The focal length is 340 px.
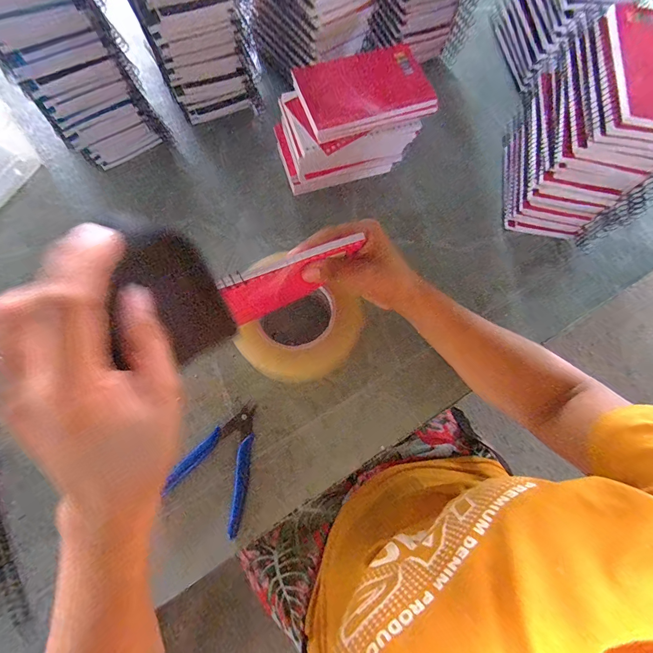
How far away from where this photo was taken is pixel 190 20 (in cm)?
35.9

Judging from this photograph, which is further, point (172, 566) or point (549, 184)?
point (549, 184)

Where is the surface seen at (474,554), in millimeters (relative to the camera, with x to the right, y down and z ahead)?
(97, 149, 225)

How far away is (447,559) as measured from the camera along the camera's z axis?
23.6 cm

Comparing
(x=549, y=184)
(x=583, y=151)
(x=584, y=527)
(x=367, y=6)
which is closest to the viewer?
(x=584, y=527)

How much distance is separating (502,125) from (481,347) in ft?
1.110

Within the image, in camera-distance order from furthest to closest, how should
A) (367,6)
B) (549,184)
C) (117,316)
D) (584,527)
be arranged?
(367,6) > (549,184) > (584,527) > (117,316)

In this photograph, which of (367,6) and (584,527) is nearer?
(584,527)

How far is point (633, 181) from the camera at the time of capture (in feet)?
1.078

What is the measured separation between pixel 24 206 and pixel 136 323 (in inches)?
15.75

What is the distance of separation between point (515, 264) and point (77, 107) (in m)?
0.524

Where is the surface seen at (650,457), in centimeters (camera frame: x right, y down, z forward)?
(22.8, 9.2, 24.3)

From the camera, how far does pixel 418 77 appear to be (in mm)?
360

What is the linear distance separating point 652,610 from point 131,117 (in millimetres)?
595

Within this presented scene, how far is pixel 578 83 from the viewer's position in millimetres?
321

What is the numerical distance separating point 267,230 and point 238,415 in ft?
0.731

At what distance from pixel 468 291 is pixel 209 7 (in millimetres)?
426

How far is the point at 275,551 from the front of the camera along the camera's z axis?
44.9 centimetres

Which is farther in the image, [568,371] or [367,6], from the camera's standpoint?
[367,6]

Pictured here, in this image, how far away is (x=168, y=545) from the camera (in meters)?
0.319

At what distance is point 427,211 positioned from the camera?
45.9 cm

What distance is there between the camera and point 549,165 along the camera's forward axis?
34.0cm

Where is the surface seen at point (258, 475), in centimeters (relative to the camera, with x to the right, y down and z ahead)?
(-6.8, 14.8, 34.4)
